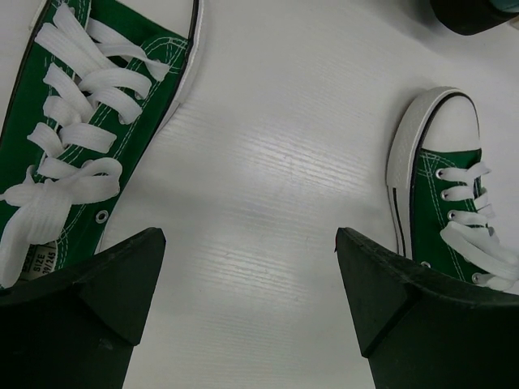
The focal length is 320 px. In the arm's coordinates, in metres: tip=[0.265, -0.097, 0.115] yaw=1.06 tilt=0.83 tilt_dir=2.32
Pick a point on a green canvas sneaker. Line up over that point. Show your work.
Green canvas sneaker: at (440, 207)
Going straight down, the gripper lands at: (212, 206)
Error right in the image ≈ 0.178 m
Error up in the image ≈ -0.002 m
Image right, in the arm's axes = (cos(yaw), sin(yaw)) = (cos(1.06), sin(1.06)) = (0.489, 0.872)
Image up, in the arm's axes = (-sin(yaw), cos(yaw)) = (-0.872, 0.489)
Move = error right × image right + error up × image up = 0.178 × (0.489, 0.872) + (-0.002) × (-0.872, 0.489) = (0.089, 0.154) m
Goal = tip + move = (0.265, -0.097) + (0.089, 0.154) = (0.354, 0.057) m
Length of the move = √(0.089² + 0.154²) = 0.178 m
Already lined up (within 0.02 m)? 0.178 ≥ 0.02, so no
